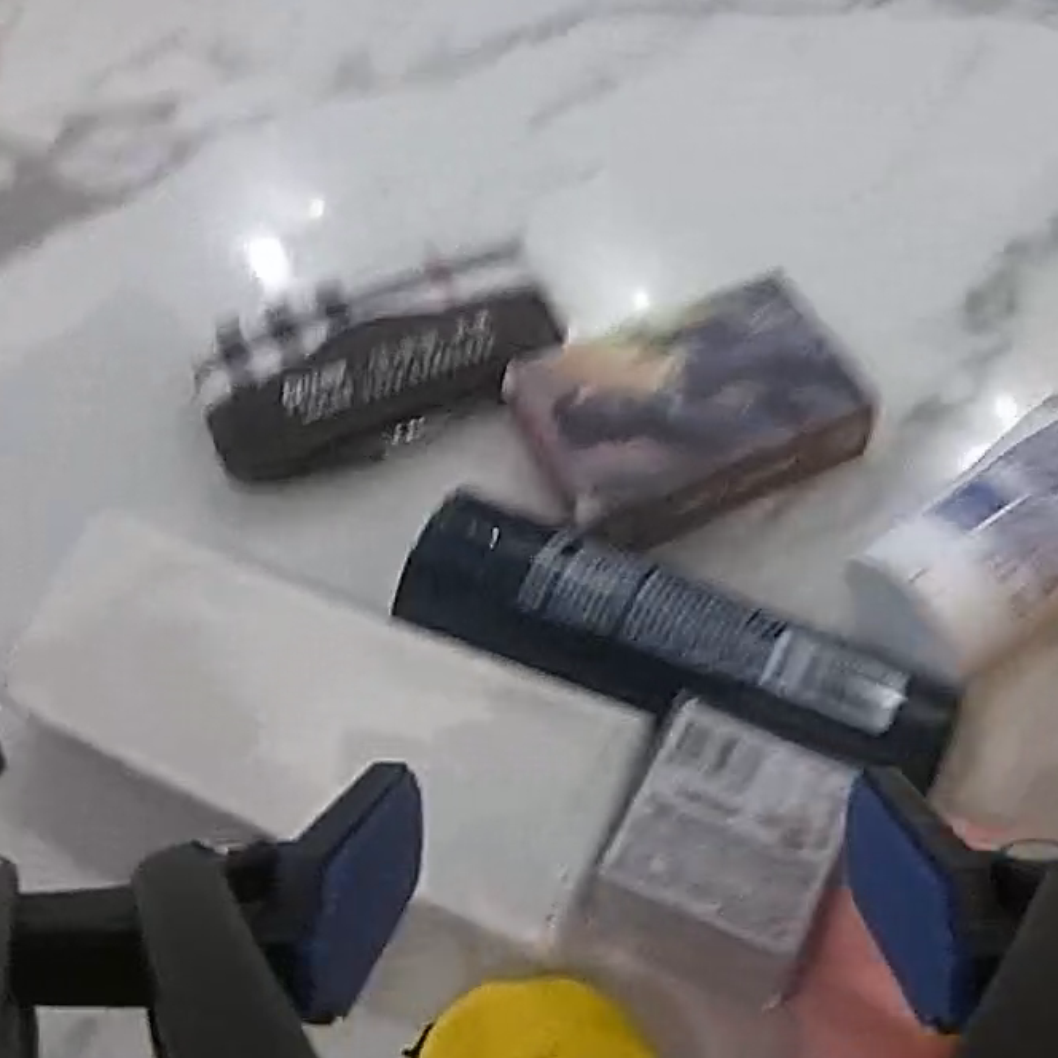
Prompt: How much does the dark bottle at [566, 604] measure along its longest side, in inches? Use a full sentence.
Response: Measured along its longest side, the dark bottle at [566, 604] is about 5.2 inches.

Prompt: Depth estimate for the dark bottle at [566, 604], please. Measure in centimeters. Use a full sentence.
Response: The dark bottle at [566, 604] has a depth from the camera of 27.6 centimeters.

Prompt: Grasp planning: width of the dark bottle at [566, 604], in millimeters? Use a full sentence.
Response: Side to side, the width of the dark bottle at [566, 604] is about 32 millimeters.

